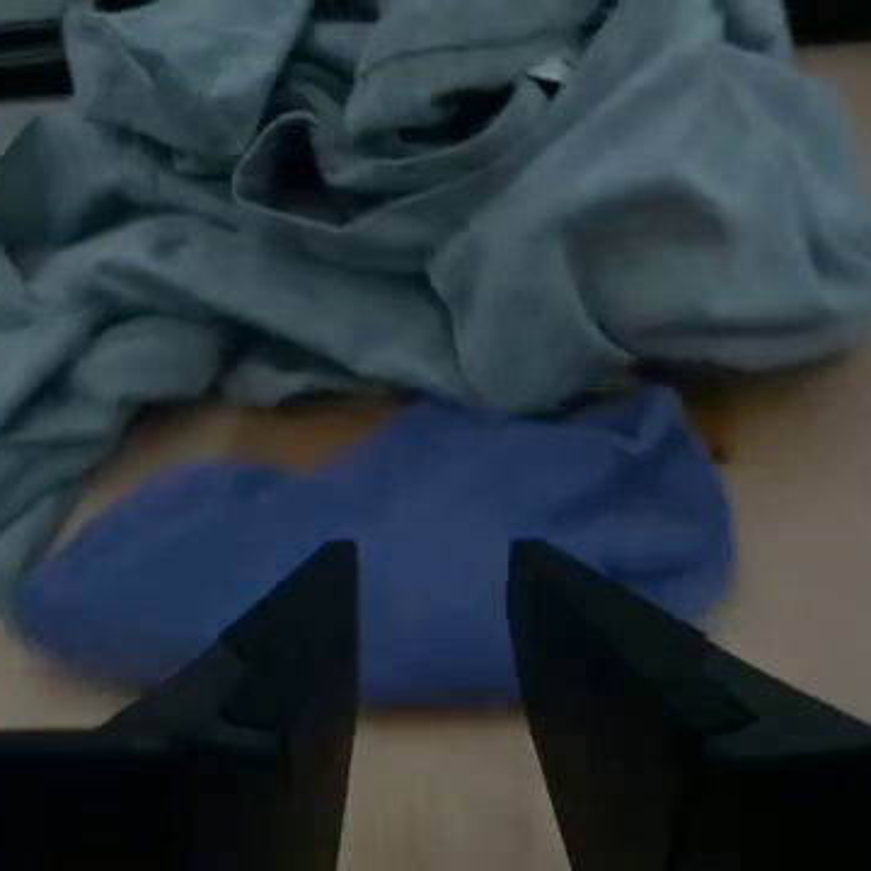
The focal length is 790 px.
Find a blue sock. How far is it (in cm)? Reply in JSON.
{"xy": [390, 560], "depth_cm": 16.3}
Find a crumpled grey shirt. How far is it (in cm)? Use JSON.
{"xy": [429, 194], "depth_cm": 17.4}
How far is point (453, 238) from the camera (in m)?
0.176
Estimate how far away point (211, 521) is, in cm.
17.5
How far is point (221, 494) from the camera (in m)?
0.181
